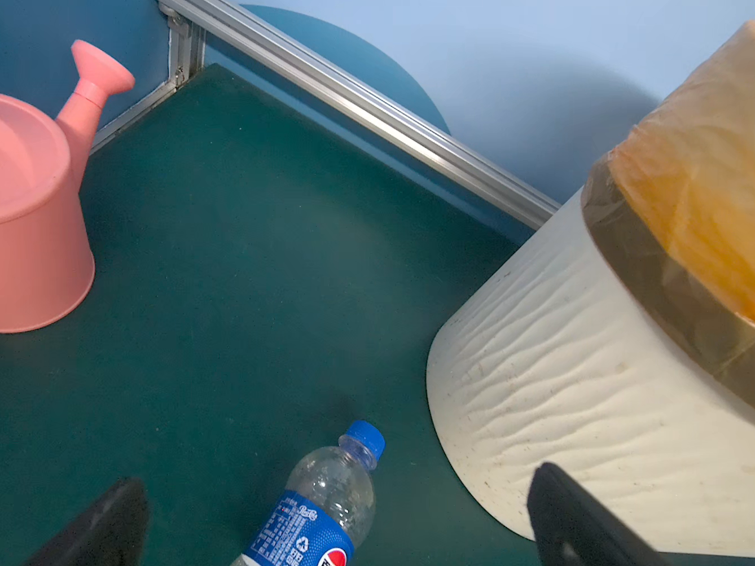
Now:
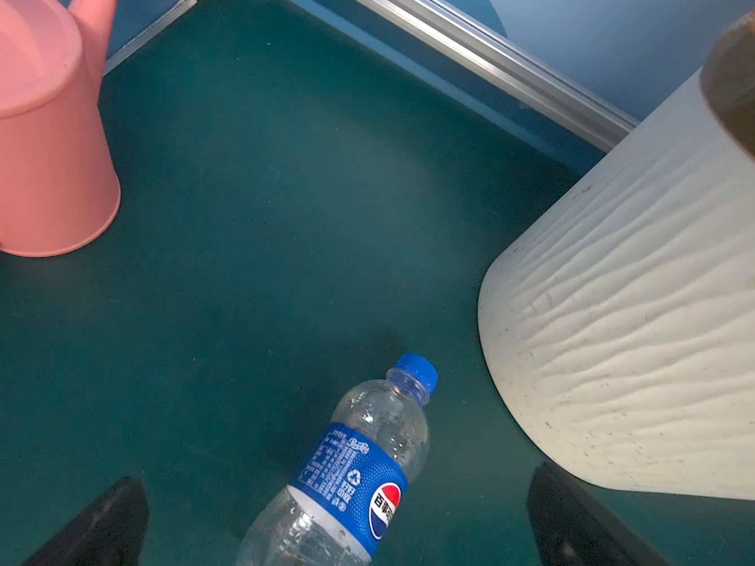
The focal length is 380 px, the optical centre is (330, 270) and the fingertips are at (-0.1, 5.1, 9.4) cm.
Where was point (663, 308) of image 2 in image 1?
[562, 384]
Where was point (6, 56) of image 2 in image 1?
[2, 169]
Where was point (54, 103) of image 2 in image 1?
[41, 209]
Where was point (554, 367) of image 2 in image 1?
[487, 431]
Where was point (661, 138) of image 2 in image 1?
[556, 241]
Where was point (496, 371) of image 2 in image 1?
[442, 433]
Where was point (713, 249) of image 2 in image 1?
[592, 338]
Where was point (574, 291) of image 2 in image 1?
[499, 364]
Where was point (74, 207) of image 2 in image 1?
[50, 288]
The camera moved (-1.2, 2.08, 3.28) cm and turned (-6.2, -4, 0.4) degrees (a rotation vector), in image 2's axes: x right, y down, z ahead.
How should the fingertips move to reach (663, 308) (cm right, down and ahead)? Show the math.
Same point in image 1: (562, 384)
Lens distortion: small
Corrected for the turn = (562, 384) rotated by (6.2, 4, -0.4) degrees = (594, 343)
Parallax in x = 594 - 663 = -69 px
Pixels from centre = 594 - 330 = 264 px
Depth = (focal length × move right - pixels from centre × move ahead) / parallax = (380 × (-1.2) - 264 × 3.28) / (-69) = (-456 - 865.92) / (-69) = -1321.92 / (-69) = 19.2 cm
Right of the camera ≈ 16.9 cm
Down from the camera ≈ 1.7 cm
Offset = (right, down, depth) - fingertips = (16.9, 1.7, 19.2) - (-0.1, 5.1, 9.4) = (17.0, -3.4, 9.8) cm
Between the fingers? no
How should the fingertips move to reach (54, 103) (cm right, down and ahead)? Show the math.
Same point in image 1: (41, 209)
Lens distortion: small, but non-square pixels can throw off triangulation
Depth by eye ≈ 18.0 cm
Right of the camera ≈ -13.1 cm
Down from the camera ≈ -7.5 cm
Offset = (right, down, depth) - fingertips = (-13.1, -7.5, 18.0) - (-0.1, 5.1, 9.4) = (-13.0, -12.6, 8.6) cm
Between the fingers? no
